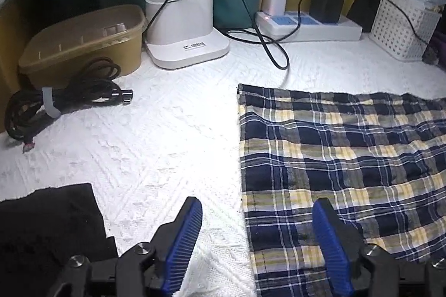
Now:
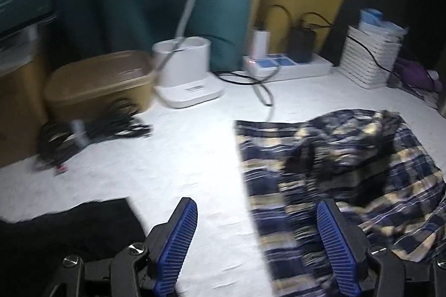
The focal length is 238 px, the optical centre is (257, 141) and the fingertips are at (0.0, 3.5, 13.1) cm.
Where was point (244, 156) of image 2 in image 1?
[246, 133]
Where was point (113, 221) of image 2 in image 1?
[63, 215]
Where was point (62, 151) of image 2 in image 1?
[33, 124]
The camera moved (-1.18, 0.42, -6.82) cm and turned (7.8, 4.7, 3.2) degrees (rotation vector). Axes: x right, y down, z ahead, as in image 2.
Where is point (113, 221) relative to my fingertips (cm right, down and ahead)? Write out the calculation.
In image 1: (63, 215)
Lens distortion: too large to triangulate
Estimated depth ≈ 16.2 cm
Right of the camera ≈ -12.0 cm
Down from the camera ≈ 6.6 cm
Offset = (right, down, depth) - fingertips = (-12.0, 6.6, 16.2) - (0.0, 3.5, 13.1) = (-12.0, 3.1, 3.1) cm
Between the fingers? no
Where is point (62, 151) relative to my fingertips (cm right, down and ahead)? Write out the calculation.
In image 1: (33, 124)
Lens distortion: too large to triangulate
Estimated depth ≈ 20.8 cm
Right of the camera ≈ -22.8 cm
Down from the camera ≈ 1.2 cm
Offset = (right, down, depth) - fingertips = (-22.8, 1.2, 20.8) - (0.0, 3.5, 13.1) = (-22.8, -2.3, 7.7) cm
Between the fingers? no
